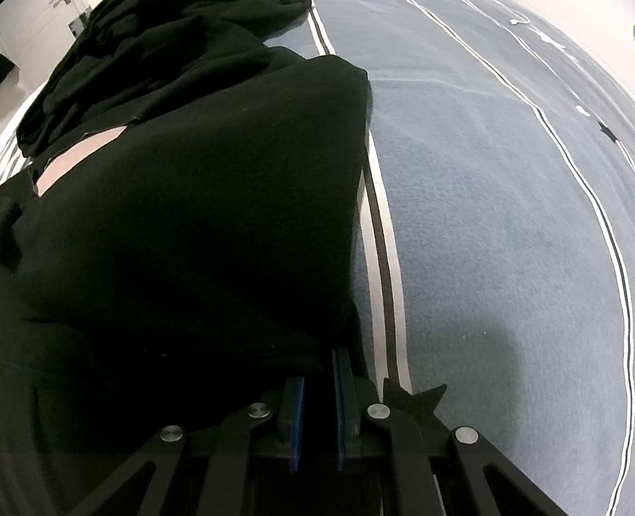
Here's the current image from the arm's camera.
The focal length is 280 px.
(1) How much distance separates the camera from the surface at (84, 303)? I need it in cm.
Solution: 9 cm
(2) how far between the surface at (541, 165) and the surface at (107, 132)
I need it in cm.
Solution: 36 cm
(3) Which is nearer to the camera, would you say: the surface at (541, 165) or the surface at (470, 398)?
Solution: the surface at (470, 398)
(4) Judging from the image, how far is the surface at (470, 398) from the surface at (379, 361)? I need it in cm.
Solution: 5 cm
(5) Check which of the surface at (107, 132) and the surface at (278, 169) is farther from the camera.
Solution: the surface at (107, 132)
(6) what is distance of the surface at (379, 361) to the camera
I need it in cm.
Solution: 12 cm
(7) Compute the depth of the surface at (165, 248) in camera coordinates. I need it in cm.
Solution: 11 cm
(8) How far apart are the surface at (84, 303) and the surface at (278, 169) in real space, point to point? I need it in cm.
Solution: 11 cm
